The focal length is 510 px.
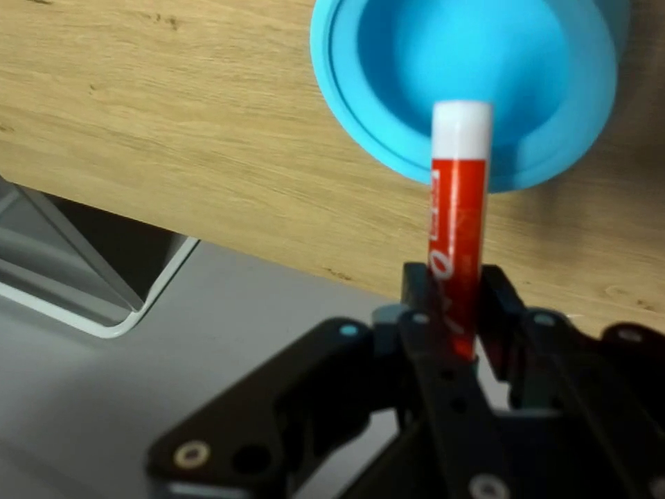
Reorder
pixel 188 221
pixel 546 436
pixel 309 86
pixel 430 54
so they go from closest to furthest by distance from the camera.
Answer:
pixel 546 436 < pixel 430 54 < pixel 309 86 < pixel 188 221

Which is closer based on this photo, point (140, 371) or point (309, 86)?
point (309, 86)

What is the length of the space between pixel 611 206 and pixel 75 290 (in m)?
1.018

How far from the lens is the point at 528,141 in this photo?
17.8cm

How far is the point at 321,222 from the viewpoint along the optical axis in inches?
16.75

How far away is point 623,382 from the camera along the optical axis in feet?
0.309

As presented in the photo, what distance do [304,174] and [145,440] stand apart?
628 mm

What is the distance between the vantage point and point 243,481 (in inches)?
3.38

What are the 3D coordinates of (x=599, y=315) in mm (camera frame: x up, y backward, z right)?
(-47, -352, 188)

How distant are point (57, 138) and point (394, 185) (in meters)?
0.363

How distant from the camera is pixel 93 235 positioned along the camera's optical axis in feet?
2.787

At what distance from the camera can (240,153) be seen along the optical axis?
1.309 feet

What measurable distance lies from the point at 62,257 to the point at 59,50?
1.968 ft

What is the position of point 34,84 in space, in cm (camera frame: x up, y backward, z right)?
(14.3, -45.1, -25.7)

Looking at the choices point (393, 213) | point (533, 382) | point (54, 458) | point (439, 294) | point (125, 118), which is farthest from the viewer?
point (54, 458)

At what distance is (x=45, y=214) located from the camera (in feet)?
2.473

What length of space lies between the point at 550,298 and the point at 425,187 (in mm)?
124

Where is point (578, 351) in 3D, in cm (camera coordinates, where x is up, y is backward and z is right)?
(-2.3, -11.1, 5.4)

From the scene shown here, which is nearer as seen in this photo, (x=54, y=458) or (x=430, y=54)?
(x=430, y=54)

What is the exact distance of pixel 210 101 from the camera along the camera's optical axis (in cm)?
36.4

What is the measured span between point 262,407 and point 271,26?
9.79 inches

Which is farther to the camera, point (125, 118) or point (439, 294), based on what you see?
point (125, 118)

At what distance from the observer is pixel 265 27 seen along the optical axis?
291mm
